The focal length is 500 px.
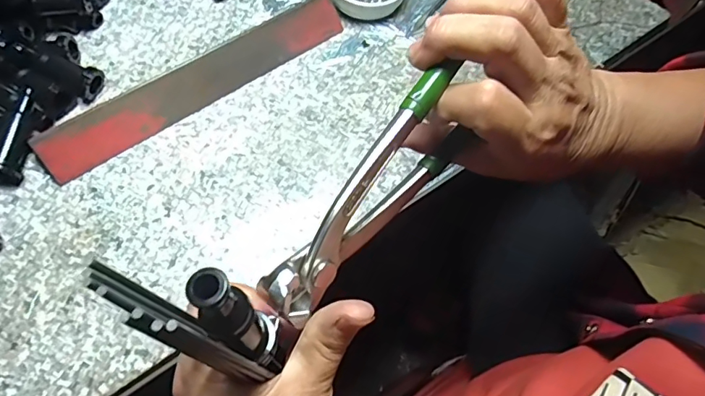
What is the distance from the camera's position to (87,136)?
0.360m

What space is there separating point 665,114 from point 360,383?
2.887 feet

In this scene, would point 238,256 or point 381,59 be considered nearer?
point 238,256

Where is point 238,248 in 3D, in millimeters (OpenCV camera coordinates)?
(-78, 34, 343)

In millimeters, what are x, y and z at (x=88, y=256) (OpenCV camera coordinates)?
(-175, 39, 333)

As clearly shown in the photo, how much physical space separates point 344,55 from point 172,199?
0.630ft

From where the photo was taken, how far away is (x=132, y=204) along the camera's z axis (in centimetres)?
35.4

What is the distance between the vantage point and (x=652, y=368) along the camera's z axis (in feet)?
0.820

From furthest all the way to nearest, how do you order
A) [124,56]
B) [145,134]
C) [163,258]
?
[124,56], [145,134], [163,258]

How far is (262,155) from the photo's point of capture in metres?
0.381

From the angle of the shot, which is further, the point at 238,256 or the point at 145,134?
the point at 145,134

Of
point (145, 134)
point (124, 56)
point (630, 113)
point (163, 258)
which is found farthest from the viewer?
point (124, 56)

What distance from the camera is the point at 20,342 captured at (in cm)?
30.5

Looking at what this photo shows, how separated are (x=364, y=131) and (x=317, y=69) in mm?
76

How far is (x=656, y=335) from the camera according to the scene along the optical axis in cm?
27.0

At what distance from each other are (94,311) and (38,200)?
9.7cm

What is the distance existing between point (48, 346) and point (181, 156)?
0.150 metres

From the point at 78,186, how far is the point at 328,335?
0.247 meters

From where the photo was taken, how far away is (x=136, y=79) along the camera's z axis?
409 millimetres

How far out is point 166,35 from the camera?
43.3 centimetres

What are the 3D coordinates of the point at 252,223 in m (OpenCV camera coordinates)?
(-0.071, 0.018, 0.353)

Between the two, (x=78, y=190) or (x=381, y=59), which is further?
(x=381, y=59)

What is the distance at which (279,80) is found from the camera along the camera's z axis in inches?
16.49
